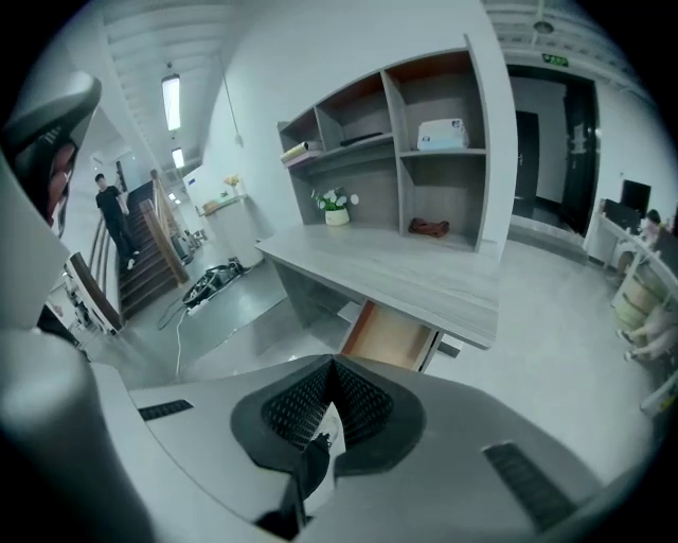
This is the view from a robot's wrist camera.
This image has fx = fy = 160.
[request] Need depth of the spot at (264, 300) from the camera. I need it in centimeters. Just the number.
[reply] 138.6
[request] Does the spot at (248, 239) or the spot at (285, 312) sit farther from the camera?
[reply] spot at (248, 239)
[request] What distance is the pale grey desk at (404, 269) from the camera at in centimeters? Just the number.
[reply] 54.4
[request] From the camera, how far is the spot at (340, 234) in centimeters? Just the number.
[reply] 91.1
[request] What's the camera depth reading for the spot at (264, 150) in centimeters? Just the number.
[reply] 130.7
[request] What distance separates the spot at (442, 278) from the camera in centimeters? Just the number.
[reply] 47.0
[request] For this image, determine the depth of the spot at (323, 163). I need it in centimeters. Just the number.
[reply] 97.3
